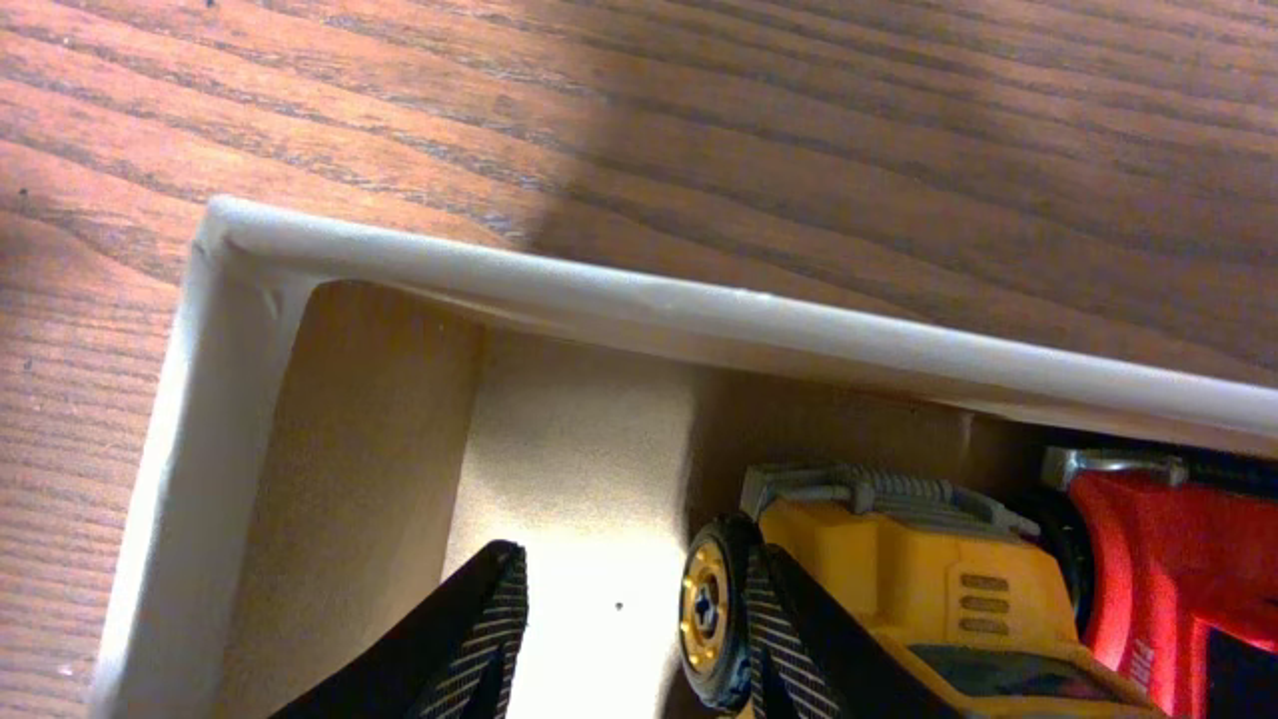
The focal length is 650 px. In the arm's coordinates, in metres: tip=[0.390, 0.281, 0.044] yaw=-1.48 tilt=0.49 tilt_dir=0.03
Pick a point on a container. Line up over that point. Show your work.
Container: pixel (472, 406)
Going straight down, the gripper lands at: (625, 525)
Offset right in the image ~ -0.035 m
Offset up in the image ~ 0.026 m
Image right, in the arm's axes = (cos(yaw), sin(yaw)) = (cos(-1.48), sin(-1.48)) = (0.091, -0.996)
Image up, in the arm's axes = (-sin(yaw), cos(yaw)) = (0.996, 0.091)
Move = offset right * image right + offset up * image up = -0.035 * (0.091, -0.996) + 0.026 * (0.996, 0.091) = (0.023, 0.037) m
New position = tip + move = (0.390, 0.281) + (0.023, 0.037) = (0.413, 0.318) m
Length of the move = sqrt(0.023**2 + 0.037**2) = 0.044 m
Lined up already (within 0.02 m)? 0.044 >= 0.02, so no
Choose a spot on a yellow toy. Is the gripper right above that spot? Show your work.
Yellow toy: pixel (875, 602)
Going straight down, the gripper lands at: (625, 525)
Offset right in the image ~ 0.035 m
Offset up in the image ~ 0.000 m
Image right, in the arm's axes = (cos(yaw), sin(yaw)) = (cos(-1.48), sin(-1.48)) = (0.091, -0.996)
Image up, in the arm's axes = (-sin(yaw), cos(yaw)) = (0.996, 0.091)
Move = offset right * image right + offset up * image up = 0.035 * (0.091, -0.996) + 0.000 * (0.996, 0.091) = (0.003, -0.035) m
New position = tip + move = (0.390, 0.281) + (0.003, -0.035) = (0.393, 0.246) m
Length of the move = sqrt(0.003**2 + (-0.035)**2) = 0.035 m
Lined up (within 0.02 m)? 0.035 >= 0.02, so no
